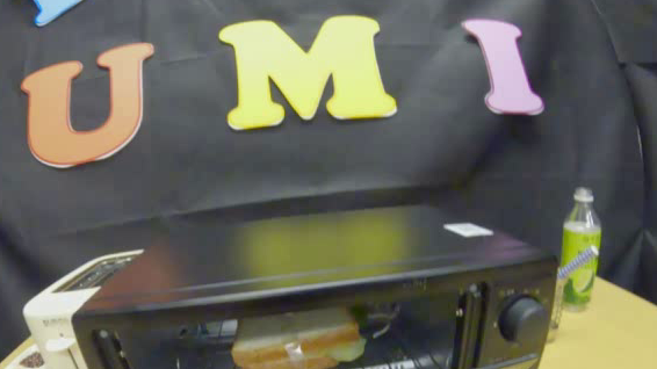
[request] how far is it the green bottle at (x=575, y=243) to point (x=399, y=221)
[reply] 29.9 centimetres
[request] How far is point (x=399, y=221) from where the picture was taken?
[reply] 35.6 centimetres
[request] closer to camera: the green bottle at (x=575, y=243) or the black toaster oven at (x=311, y=262)?
[reply] the black toaster oven
[request] distance from the white pop-up toaster at (x=58, y=320) to the control knob at (x=520, y=318)?
[reply] 37.5 centimetres
